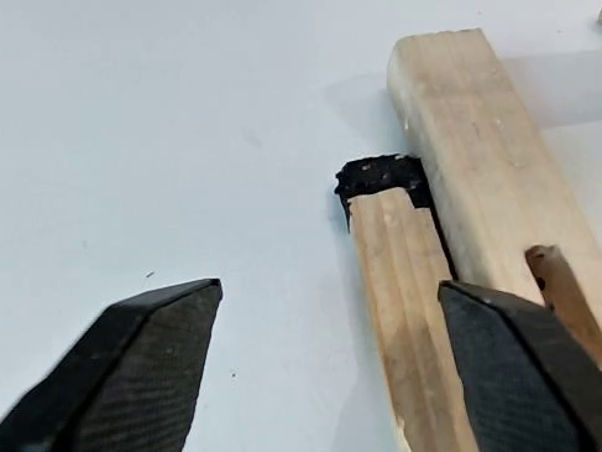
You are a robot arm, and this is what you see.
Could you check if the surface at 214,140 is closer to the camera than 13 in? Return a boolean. true
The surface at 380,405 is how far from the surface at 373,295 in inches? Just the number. 1.3
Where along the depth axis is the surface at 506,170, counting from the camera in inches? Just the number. 5.0
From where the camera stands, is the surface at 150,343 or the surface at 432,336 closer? surface at 150,343
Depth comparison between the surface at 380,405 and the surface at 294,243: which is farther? surface at 294,243
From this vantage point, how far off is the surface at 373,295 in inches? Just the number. 4.7
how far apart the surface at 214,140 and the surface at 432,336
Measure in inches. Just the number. 4.9
